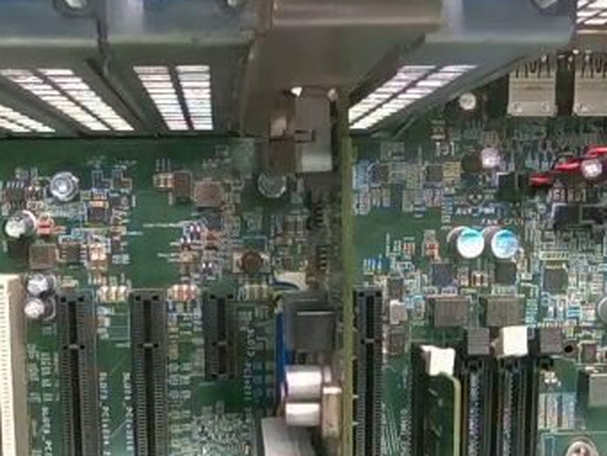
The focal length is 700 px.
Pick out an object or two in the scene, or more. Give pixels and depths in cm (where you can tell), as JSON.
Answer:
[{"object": "motherboard", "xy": [168, 202], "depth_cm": 19.8}, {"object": "gpu", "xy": [339, 382]}]

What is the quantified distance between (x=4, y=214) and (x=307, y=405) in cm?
10.7

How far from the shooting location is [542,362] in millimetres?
201

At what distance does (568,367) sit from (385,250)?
0.066m

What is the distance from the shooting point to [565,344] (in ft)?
0.694

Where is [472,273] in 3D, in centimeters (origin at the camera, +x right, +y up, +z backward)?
(4.9, -1.4, -20.8)

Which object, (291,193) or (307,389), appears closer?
(307,389)

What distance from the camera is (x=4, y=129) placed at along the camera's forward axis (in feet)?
0.554

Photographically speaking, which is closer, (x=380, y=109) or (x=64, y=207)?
(x=380, y=109)

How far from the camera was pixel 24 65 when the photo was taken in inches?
3.94

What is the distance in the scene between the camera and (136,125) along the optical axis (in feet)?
0.568

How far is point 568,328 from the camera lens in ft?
0.694

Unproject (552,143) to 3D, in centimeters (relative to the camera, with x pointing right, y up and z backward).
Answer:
(7.1, 2.4, -20.9)

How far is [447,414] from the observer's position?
0.184 metres

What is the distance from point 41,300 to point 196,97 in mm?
87

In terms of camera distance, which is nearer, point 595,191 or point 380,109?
point 380,109

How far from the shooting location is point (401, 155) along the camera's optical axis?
0.674 ft

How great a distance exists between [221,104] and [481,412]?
0.122 metres
